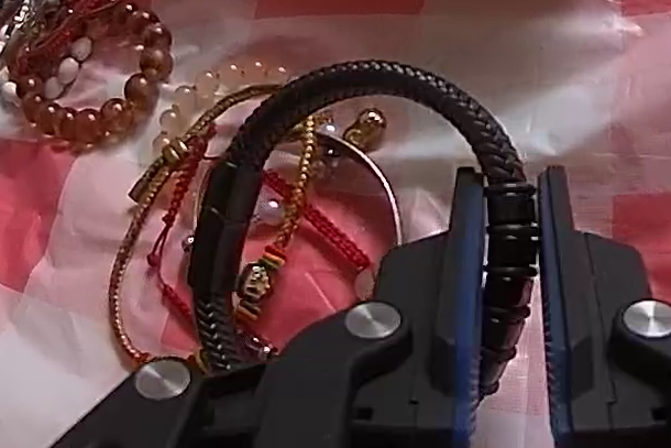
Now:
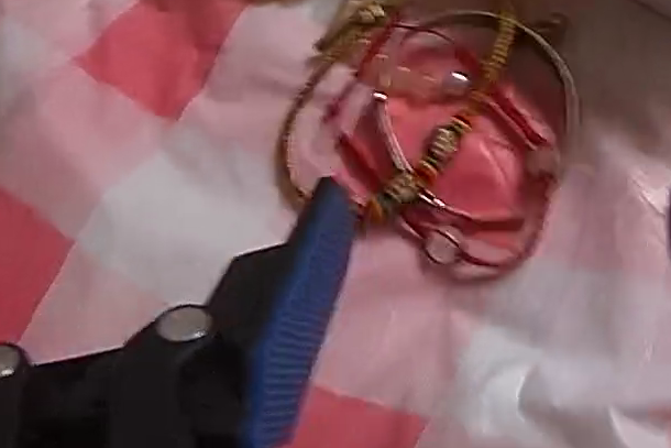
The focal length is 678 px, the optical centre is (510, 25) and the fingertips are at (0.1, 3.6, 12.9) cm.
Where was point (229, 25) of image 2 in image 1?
[62, 183]
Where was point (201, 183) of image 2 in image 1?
[42, 349]
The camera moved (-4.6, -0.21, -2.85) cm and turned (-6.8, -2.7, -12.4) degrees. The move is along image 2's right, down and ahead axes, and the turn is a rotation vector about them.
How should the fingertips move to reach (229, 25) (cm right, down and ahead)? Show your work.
Same point in image 1: (62, 183)
Lens distortion: too large to triangulate
Depth by eye ~ 22.0 cm
Right of the camera ~ -9.7 cm
Down from the camera ~ 0.0 cm
Offset = (right, down, depth) - fingertips = (-9.7, 0.0, 22.0) - (0.1, 3.6, 12.9) = (-9.8, -3.6, 9.1) cm
Would closing now pinch that exact spot? no
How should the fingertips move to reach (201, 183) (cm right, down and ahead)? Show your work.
Same point in image 1: (42, 349)
Lens distortion: too large to triangulate
Depth by eye ~ 18.1 cm
Right of the camera ~ -9.1 cm
Down from the camera ~ 4.6 cm
Offset = (right, down, depth) - fingertips = (-9.1, 4.6, 18.1) - (0.1, 3.6, 12.9) = (-9.2, 1.0, 5.2) cm
Would closing now pinch that exact spot? no
